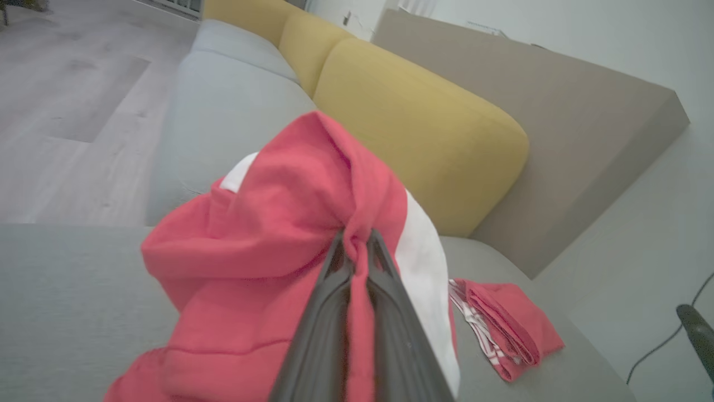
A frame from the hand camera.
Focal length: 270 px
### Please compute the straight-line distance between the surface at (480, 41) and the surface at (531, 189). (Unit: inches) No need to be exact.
25 in

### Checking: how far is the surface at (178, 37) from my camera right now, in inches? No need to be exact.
100 in.

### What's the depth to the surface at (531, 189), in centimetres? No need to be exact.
Approximately 81 cm.

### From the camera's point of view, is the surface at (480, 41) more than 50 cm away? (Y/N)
Y

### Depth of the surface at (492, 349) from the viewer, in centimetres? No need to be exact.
That's 40 cm.

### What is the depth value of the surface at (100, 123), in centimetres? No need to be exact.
The surface at (100, 123) sits about 106 cm away.

